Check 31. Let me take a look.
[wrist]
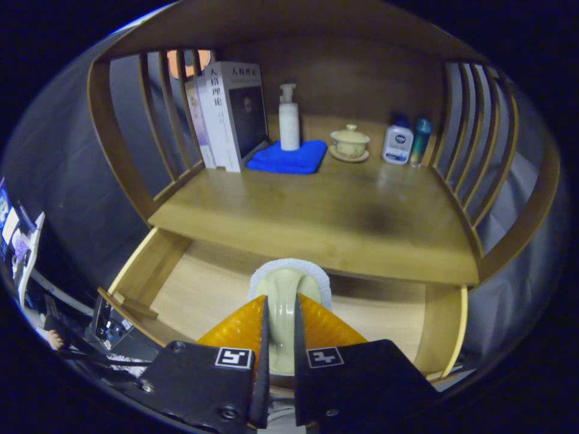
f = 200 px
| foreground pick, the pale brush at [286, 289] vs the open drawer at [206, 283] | the pale brush |
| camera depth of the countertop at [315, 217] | 28 cm |
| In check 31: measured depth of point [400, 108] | 32 cm |
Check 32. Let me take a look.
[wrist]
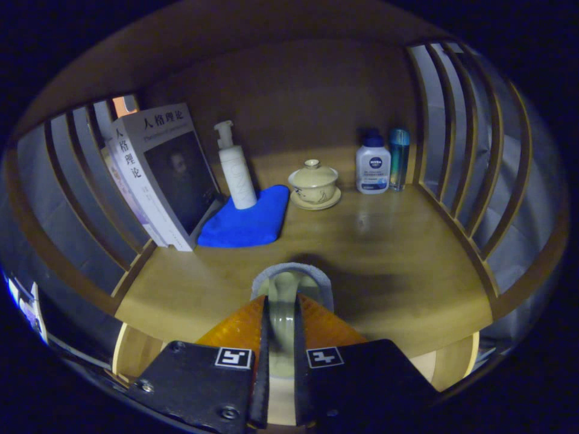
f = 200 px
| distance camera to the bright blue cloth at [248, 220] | 31 cm |
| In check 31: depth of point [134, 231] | 91 cm |
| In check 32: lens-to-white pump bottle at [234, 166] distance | 32 cm |
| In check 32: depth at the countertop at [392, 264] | 22 cm |
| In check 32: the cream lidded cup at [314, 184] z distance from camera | 30 cm |
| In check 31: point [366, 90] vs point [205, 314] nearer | point [205, 314] |
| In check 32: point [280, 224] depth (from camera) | 31 cm |
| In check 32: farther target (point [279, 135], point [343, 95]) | point [279, 135] |
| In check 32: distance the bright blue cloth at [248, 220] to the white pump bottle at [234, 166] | 11 cm |
